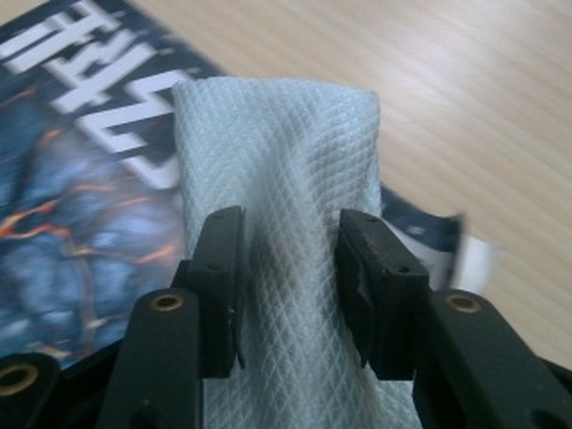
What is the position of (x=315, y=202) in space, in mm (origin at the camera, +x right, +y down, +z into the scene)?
(7, -3, 98)

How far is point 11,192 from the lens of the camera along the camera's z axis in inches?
4.33

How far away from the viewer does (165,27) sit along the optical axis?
0.503 ft

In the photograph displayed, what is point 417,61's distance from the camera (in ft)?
0.615

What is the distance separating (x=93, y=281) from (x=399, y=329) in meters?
0.081

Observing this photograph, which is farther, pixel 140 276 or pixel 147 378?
pixel 140 276

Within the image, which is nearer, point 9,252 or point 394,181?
point 9,252

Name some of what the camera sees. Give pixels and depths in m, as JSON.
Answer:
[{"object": "white cloth", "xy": [279, 179], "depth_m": 0.100}]

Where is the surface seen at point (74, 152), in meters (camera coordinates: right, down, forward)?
(-0.068, -0.020, 0.120)

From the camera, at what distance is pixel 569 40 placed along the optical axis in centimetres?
22.0

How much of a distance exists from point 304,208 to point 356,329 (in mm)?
31

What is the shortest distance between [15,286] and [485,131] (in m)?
0.187

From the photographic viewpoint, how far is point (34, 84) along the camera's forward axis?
12.8 cm

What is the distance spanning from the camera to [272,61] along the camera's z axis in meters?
0.168

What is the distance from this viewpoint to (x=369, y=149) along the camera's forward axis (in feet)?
0.377

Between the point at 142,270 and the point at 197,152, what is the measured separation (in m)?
0.038

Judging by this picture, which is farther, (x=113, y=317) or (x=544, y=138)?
(x=544, y=138)

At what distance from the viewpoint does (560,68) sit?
208 mm
